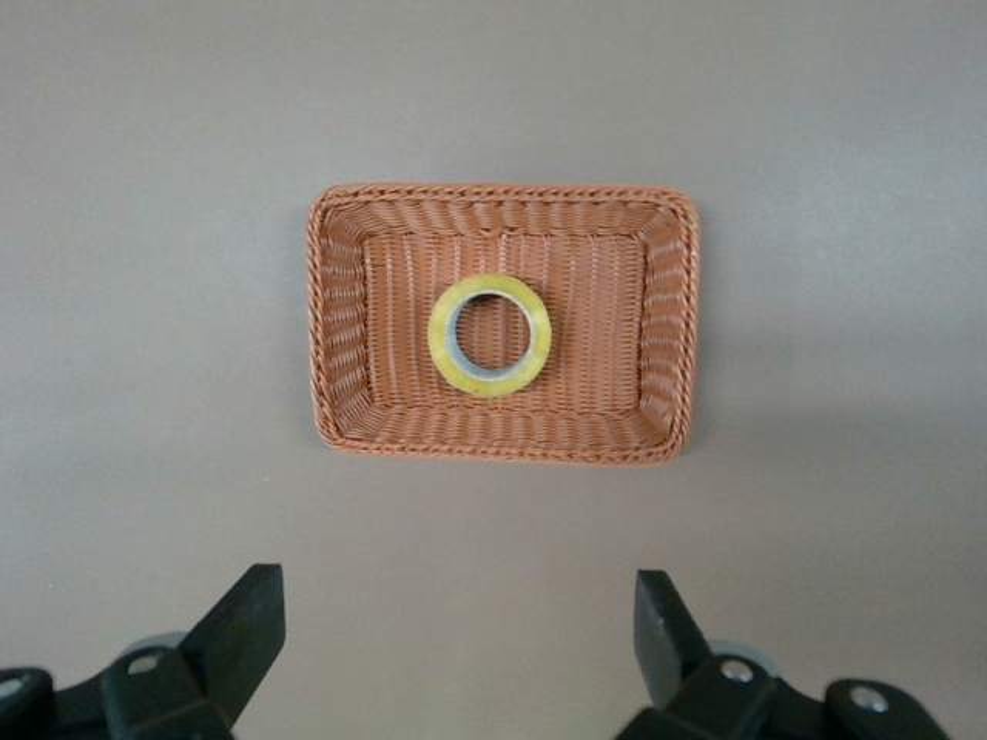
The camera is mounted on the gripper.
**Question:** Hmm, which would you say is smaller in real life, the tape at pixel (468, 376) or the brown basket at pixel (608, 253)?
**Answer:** tape

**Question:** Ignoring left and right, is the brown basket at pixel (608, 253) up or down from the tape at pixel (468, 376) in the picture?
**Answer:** up

